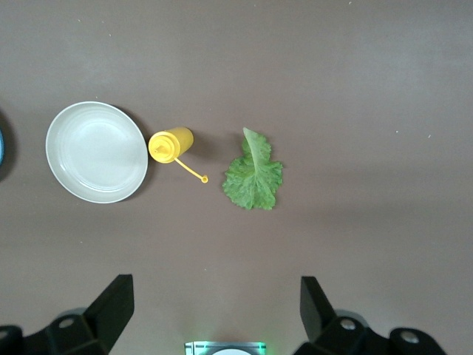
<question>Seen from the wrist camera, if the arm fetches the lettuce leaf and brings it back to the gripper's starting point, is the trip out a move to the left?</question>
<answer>no</answer>
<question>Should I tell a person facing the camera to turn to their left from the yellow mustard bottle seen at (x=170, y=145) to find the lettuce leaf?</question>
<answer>yes</answer>
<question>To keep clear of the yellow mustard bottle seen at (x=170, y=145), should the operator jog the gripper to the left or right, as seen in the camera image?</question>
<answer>right</answer>
